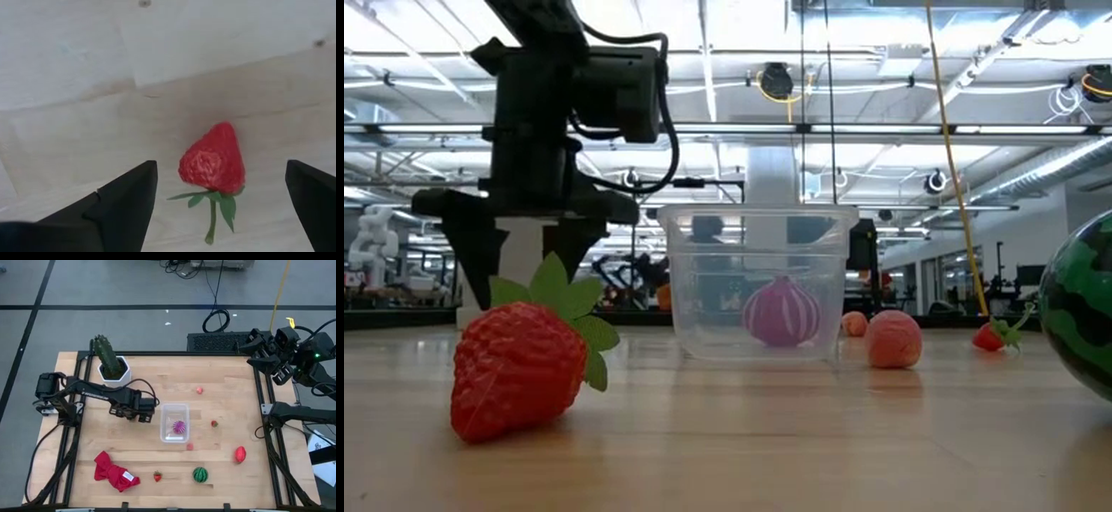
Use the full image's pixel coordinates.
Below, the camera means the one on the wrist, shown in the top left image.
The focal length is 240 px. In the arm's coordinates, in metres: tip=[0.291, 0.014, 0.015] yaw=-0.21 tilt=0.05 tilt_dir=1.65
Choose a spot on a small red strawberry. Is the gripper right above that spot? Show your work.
Small red strawberry: pixel (212, 156)
Going straight down, the gripper lands at: (224, 172)
Gap right in the picture ≈ -0.005 m
Gap up in the picture ≈ 0.008 m
Picture right, in the arm's axes = (cos(yaw), sin(yaw)) = (cos(-0.21), sin(-0.21)) = (0.978, -0.208)
Picture up, in the arm's axes = (-sin(yaw), cos(yaw)) = (0.208, 0.978)
Move = gap right · picture right + gap up · picture up = -0.005 · (0.978, -0.208) + 0.008 · (0.208, 0.978) = (-0.003, 0.009) m
New position = tip + move = (0.291, 0.014) + (-0.003, 0.009) = (0.288, 0.023) m
Distance to move = √((-0.003)² + 0.009²) = 0.009 m
Lined up (within 0.02 m)? 0.009 < 0.02, so yes
